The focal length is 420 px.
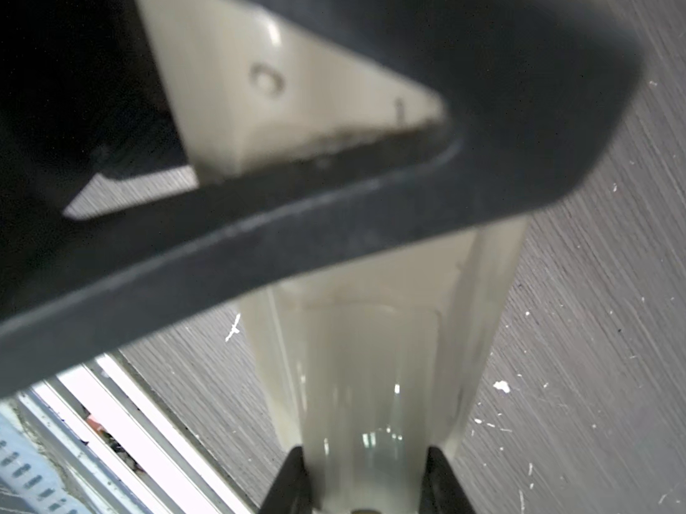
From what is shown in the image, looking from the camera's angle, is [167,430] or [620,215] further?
[167,430]

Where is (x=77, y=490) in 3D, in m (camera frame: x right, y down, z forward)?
(-0.186, 0.153, 0.318)

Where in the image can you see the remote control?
[380,328]

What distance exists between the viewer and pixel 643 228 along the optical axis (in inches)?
9.10

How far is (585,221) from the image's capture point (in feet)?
0.763

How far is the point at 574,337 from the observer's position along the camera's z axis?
0.256 metres

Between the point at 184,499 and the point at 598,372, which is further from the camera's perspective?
the point at 184,499

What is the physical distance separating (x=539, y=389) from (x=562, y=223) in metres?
0.104

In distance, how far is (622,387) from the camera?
264 mm

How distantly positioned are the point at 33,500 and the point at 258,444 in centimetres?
17.0

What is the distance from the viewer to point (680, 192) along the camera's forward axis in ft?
0.731

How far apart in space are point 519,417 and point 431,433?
0.224 meters

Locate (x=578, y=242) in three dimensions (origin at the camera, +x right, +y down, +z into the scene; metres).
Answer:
(0.138, -0.008, 0.237)

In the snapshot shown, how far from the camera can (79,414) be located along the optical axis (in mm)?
301

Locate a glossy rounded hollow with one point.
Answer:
[365,406]

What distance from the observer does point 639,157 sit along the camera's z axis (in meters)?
0.219

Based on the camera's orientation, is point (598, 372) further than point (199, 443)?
No

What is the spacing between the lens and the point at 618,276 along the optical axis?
241 millimetres

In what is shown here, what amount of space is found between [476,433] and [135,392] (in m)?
0.228
